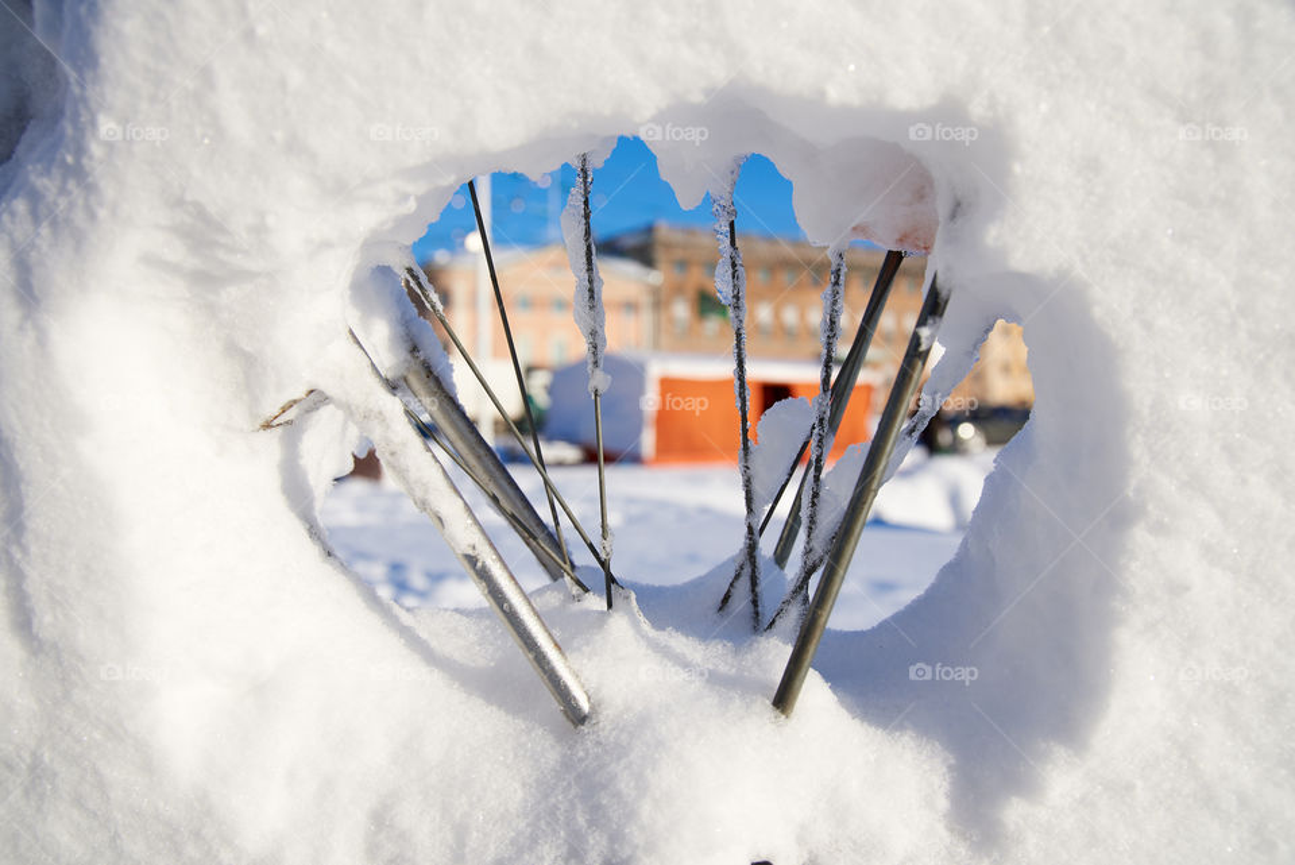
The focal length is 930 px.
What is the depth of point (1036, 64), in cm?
24.7
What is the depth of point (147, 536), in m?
0.254
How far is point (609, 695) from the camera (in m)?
0.285
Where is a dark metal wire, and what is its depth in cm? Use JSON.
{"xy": [595, 363], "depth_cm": 35.4}
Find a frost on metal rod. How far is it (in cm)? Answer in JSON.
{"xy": [743, 396], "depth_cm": 35.2}
